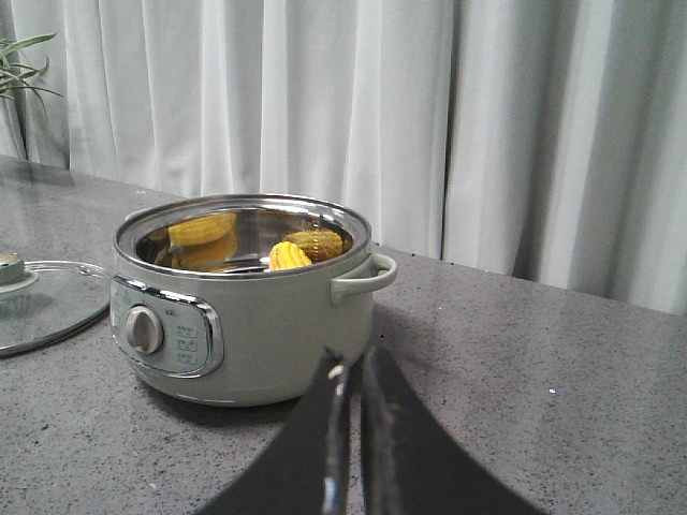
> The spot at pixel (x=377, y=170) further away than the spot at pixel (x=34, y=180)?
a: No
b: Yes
a
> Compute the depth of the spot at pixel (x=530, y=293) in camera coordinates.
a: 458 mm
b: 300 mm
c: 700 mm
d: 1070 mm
c
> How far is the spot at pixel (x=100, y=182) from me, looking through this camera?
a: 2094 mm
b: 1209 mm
b
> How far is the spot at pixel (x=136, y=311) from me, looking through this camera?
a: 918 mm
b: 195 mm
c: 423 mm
c
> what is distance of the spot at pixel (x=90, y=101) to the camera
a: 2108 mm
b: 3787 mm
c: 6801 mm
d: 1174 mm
d
